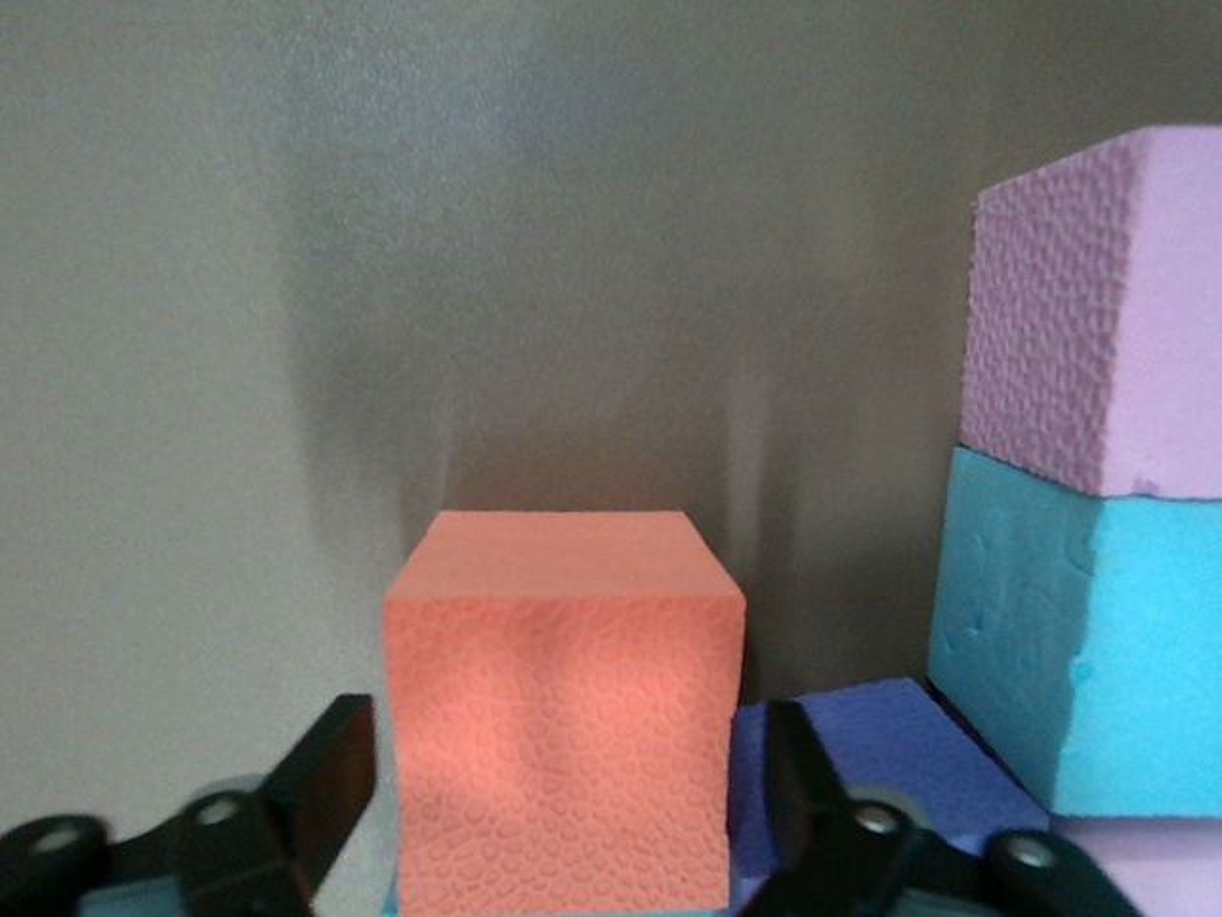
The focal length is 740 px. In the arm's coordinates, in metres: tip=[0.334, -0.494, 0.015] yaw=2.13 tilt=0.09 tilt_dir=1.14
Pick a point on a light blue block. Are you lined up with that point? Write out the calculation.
Light blue block: at (1075, 640)
Where the gripper would land: (570, 746)
Error right in the picture ≈ 0.092 m
Error up in the picture ≈ 0.034 m
Picture right, in the arm's axes = (cos(yaw), sin(yaw)) = (cos(2.13), sin(2.13)) = (-0.531, 0.848)
Picture up, in the arm's axes = (-sin(yaw), cos(yaw)) = (-0.848, -0.531)
Move = error right × picture right + error up × picture up = 0.092 × (-0.531, 0.848) + 0.034 × (-0.848, -0.531) = (-0.078, 0.060) m
New position = tip + move = (0.334, -0.494) + (-0.078, 0.060) = (0.256, -0.434) m
Length of the move = √((-0.078)² + 0.060²) = 0.098 m
Lined up (within 0.02 m)? 0.098 ≥ 0.02, so no
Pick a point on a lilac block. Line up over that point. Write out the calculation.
Lilac block: at (1093, 371)
Where the gripper would land: (570, 746)
Error right in the picture ≈ 0.093 m
Error up in the picture ≈ 0.082 m
Picture right, in the arm's axes = (cos(yaw), sin(yaw)) = (cos(2.13), sin(2.13)) = (-0.531, 0.848)
Picture up, in the arm's axes = (-sin(yaw), cos(yaw)) = (-0.848, -0.531)
Move = error right × picture right + error up × picture up = 0.093 × (-0.531, 0.848) + 0.082 × (-0.848, -0.531) = (-0.119, 0.035) m
New position = tip + move = (0.334, -0.494) + (-0.119, 0.035) = (0.215, -0.459) m
Length of the move = √((-0.119)² + 0.035²) = 0.124 m
Lined up already (within 0.02 m)? 0.124 ≥ 0.02, so no
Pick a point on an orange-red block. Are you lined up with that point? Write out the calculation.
Orange-red block: at (566, 644)
Where the gripper would land: (570, 746)
Error right in the picture ≈ 0.000 m
Error up in the picture ≈ 0.040 m
Picture right, in the arm's axes = (cos(yaw), sin(yaw)) = (cos(2.13), sin(2.13)) = (-0.531, 0.848)
Picture up, in the arm's axes = (-sin(yaw), cos(yaw)) = (-0.848, -0.531)
Move = error right × picture right + error up × picture up = 0.000 × (-0.531, 0.848) + 0.040 × (-0.848, -0.531) = (-0.034, -0.021) m
New position = tip + move = (0.334, -0.494) + (-0.034, -0.021) = (0.300, -0.515) m
Length of the move = √((-0.034)² + (-0.021)²) = 0.040 m
Lined up (within 0.02 m)? 0.040 ≥ 0.02, so no
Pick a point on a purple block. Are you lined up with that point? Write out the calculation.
Purple block: at (884, 734)
Where the gripper would land: (570, 746)
Error right in the picture ≈ 0.073 m
Error up in the picture ≈ -0.002 m
Picture right, in the arm's axes = (cos(yaw), sin(yaw)) = (cos(2.13), sin(2.13)) = (-0.531, 0.848)
Picture up, in the arm's axes = (-sin(yaw), cos(yaw)) = (-0.848, -0.531)
Move = error right × picture right + error up × picture up = 0.073 × (-0.531, 0.848) + (-0.002) × (-0.848, -0.531) = (-0.037, 0.063) m
New position = tip + move = (0.334, -0.494) + (-0.037, 0.063) = (0.297, -0.431) m
Length of the move = √((-0.037)² + 0.063²) = 0.073 m
Lined up (within 0.02 m)? 0.073 ≥ 0.02, so no
